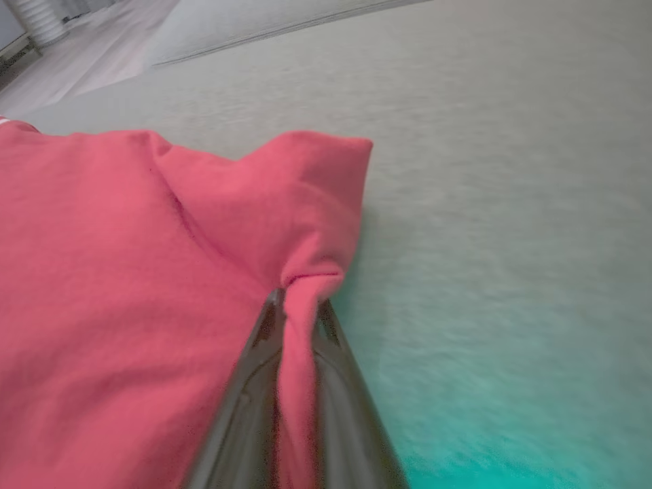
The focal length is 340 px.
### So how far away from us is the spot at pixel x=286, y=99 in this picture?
About 18.0 cm

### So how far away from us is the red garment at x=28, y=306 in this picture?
About 8.4 cm

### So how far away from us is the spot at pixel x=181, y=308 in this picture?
About 8.6 cm

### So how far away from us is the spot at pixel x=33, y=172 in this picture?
About 12.1 cm

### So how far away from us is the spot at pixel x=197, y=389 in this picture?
About 7.4 cm

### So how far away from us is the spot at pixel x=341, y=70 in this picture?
About 19.4 cm

